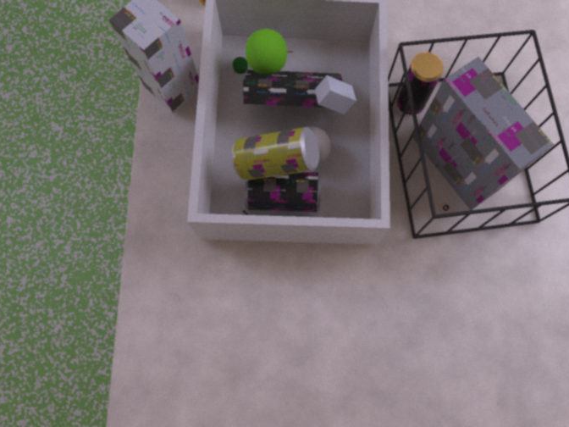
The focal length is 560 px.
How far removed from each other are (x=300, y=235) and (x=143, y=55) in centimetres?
35.8

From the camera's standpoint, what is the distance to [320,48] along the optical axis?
103.4cm

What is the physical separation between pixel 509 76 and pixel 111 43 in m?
1.457

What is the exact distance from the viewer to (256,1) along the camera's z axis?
0.940 m

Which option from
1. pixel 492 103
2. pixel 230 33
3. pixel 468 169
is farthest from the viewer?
pixel 230 33

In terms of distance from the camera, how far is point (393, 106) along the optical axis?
3.301ft

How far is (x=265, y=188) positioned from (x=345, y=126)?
0.672 ft

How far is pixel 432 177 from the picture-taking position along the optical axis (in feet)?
3.183

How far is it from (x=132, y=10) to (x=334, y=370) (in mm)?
623

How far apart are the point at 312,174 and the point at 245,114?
0.601 feet

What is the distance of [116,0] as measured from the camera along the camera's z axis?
2.043 m

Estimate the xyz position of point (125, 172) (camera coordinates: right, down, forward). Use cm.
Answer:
(-52.1, -13.5, 187.3)

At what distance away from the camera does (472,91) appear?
77.7cm

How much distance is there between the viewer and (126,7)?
82.2cm

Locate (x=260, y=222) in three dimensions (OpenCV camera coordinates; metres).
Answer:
(-0.035, 0.013, 0.828)

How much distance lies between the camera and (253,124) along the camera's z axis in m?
0.995

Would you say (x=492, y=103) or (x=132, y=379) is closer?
(x=492, y=103)

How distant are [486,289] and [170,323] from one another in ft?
1.720

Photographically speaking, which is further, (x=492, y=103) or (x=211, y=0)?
(x=211, y=0)

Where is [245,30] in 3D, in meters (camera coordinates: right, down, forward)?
(-0.071, -0.334, 1.023)

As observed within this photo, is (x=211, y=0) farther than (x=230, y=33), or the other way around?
(x=230, y=33)

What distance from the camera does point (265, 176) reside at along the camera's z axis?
0.863 metres

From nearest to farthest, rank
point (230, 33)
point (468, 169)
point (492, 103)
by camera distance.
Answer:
1. point (492, 103)
2. point (468, 169)
3. point (230, 33)
